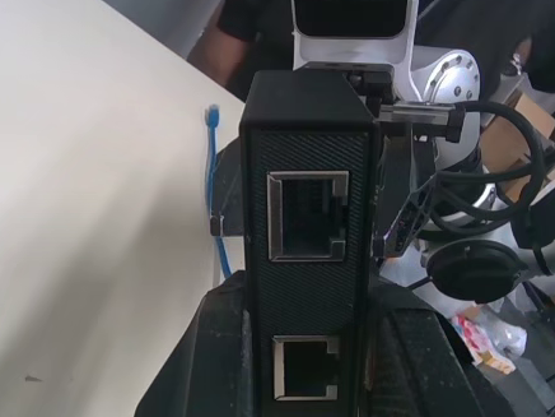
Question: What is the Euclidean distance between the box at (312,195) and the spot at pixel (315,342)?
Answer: 25 mm

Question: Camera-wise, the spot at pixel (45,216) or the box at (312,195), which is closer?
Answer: The box at (312,195)

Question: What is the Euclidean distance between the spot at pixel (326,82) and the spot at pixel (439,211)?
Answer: 256 mm

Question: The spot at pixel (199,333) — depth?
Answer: 76 mm

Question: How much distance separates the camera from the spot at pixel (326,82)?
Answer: 103 mm

